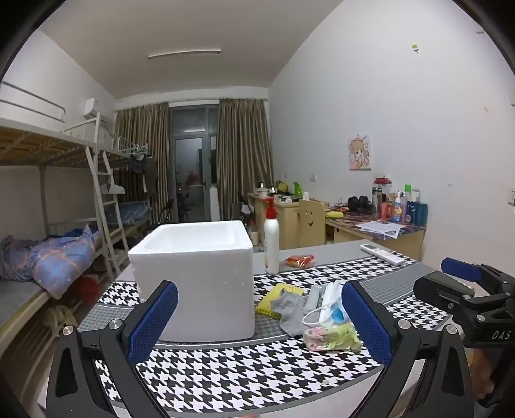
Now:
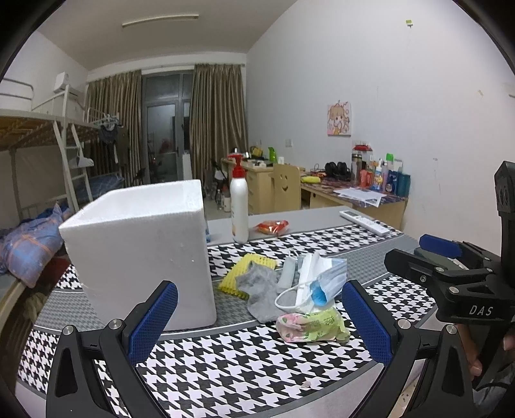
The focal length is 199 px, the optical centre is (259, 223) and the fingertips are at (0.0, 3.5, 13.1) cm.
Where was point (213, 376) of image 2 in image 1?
[251, 376]
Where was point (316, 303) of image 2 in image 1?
[336, 320]
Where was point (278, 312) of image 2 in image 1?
[305, 328]
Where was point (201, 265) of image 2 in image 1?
[247, 289]
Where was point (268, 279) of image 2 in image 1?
[296, 303]
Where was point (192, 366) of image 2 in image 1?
[234, 368]
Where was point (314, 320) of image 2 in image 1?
[333, 332]
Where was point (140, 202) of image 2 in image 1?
[188, 236]
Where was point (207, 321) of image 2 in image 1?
[246, 334]
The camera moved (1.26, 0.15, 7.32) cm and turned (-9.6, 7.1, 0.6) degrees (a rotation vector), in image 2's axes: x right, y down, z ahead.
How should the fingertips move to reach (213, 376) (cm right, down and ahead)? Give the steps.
Match in image 1: (251, 376)
Lens distortion: large, but it mostly cancels out here
With the camera's turn undone = (251, 376) rotated by (9.6, -7.1, -0.6) degrees = (229, 330)
Shift in y = 330 − 376 = -46 px
Pixels from centre = 330 − 223 = 107 px
Depth = (focal length × move down − pixels from centre × move ahead) ÷ shift = (199 × 0.15 − 107 × 7.32) ÷ (-46) = (29.85 − 783.24) ÷ (-46) = -753.39 ÷ (-46) = 16.4 cm
Right of the camera ≈ -4.9 cm
Down from the camera ≈ 16.6 cm
From the fingertips = (right, down, depth) − fingertips = (-4.9, 16.6, 16.4) − (0.0, 3.5, 13.1) = (-4.9, 13.1, 3.3) cm
Between the fingers? no
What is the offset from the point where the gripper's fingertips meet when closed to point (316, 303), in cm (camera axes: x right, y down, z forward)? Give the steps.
Match in image 1: (336, 320)
Lens distortion: too large to triangulate
Depth by eye ≈ 24.5 cm
Right of the camera ≈ 7.7 cm
Down from the camera ≈ 10.7 cm
From the fingertips = (right, down, depth) − fingertips = (7.7, 10.7, 24.5) − (0.0, 3.5, 13.1) = (7.7, 7.2, 11.4) cm
Between the fingers? no
